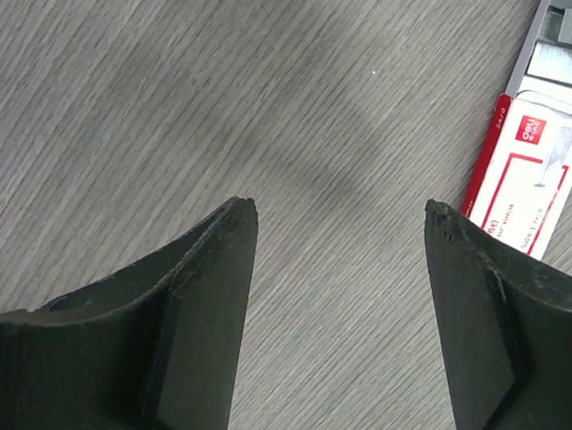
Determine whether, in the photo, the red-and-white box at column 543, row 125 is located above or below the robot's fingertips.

above

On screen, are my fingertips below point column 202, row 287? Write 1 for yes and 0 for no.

0

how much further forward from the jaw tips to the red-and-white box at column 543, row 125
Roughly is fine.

around 4 centimetres

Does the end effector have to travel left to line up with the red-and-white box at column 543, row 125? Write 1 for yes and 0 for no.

0

